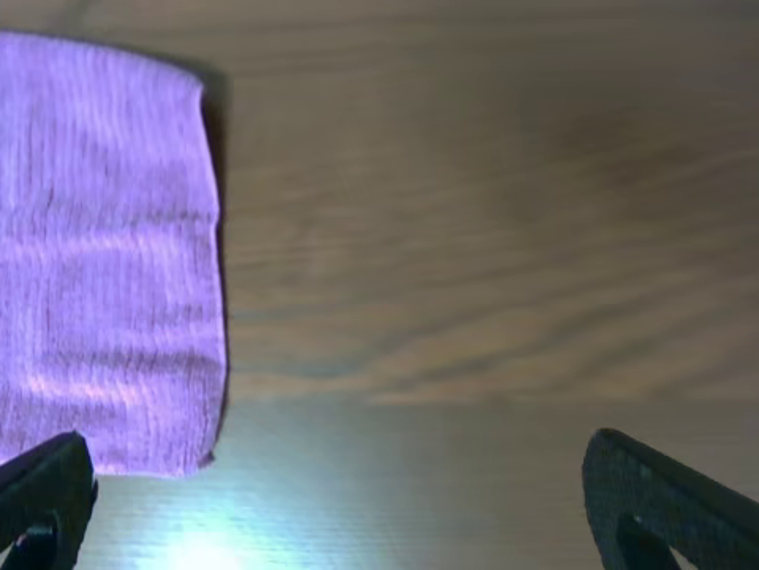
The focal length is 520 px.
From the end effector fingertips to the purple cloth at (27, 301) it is 0.276 m.
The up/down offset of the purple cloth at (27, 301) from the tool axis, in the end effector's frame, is 0.065 m down.
